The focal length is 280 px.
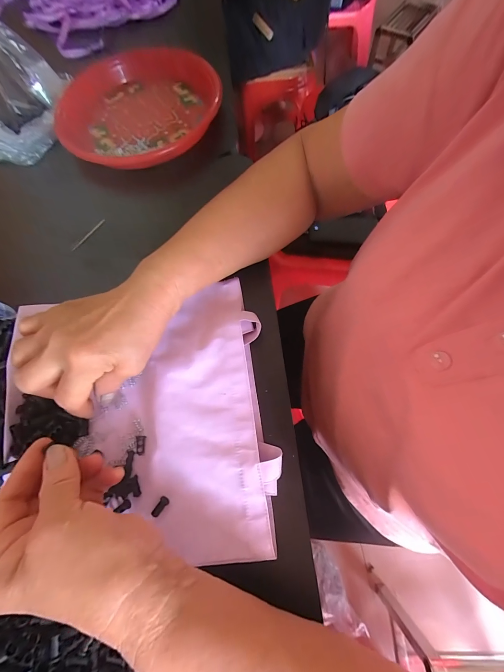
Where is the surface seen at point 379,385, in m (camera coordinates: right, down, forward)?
(0.109, 0.042, 0.239)

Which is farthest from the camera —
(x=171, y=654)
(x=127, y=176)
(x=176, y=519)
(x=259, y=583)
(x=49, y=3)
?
(x=49, y=3)

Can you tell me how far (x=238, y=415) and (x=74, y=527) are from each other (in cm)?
13.4

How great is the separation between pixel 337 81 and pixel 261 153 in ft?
2.417

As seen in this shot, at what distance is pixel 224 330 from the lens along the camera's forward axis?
276 mm

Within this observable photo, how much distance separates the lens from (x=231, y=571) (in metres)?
0.218

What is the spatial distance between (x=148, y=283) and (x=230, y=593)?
0.781 feet

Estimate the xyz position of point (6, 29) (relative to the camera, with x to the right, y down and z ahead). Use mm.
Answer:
(-303, -378, 346)

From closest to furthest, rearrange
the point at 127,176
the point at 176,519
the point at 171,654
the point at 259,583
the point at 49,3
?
the point at 171,654 < the point at 259,583 < the point at 176,519 < the point at 127,176 < the point at 49,3

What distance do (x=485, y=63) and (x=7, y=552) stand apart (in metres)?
0.391

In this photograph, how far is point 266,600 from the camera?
0.204m

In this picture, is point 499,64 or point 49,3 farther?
point 49,3

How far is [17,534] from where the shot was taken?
171 mm

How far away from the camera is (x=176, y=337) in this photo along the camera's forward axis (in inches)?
11.21

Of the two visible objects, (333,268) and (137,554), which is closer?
(137,554)

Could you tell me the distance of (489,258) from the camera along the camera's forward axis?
6.51 inches

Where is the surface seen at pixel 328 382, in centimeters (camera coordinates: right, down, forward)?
(8.6, 5.2, 31.4)

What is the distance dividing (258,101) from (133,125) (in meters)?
0.811

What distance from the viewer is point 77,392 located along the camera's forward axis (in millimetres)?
218

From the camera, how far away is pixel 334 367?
0.301 m

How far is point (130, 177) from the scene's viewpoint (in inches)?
15.45

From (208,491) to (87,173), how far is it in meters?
0.428

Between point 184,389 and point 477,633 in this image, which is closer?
point 184,389
